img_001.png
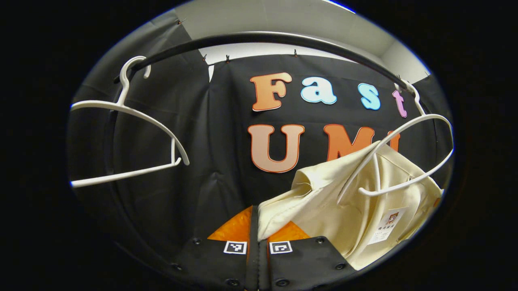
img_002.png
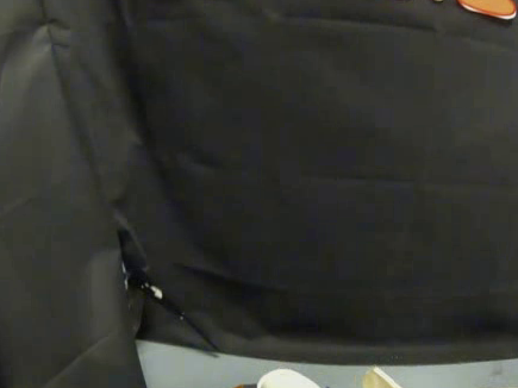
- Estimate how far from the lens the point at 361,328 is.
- 0.997 m.
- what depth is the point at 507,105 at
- 0.693 m.
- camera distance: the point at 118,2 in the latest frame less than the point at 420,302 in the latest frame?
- Yes.
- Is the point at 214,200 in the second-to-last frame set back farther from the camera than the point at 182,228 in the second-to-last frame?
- Yes.
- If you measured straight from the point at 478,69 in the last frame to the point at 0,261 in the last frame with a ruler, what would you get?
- 1.023 m.
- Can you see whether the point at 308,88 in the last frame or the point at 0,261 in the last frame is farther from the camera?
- The point at 308,88 in the last frame.
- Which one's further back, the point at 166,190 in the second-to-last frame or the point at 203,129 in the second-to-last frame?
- The point at 203,129 in the second-to-last frame.
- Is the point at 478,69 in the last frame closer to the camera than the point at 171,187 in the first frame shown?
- No.
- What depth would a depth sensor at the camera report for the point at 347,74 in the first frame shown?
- 0.660 m.
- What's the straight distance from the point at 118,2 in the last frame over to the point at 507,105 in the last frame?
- 0.876 m.
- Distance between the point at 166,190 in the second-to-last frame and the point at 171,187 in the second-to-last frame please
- 0.038 m.
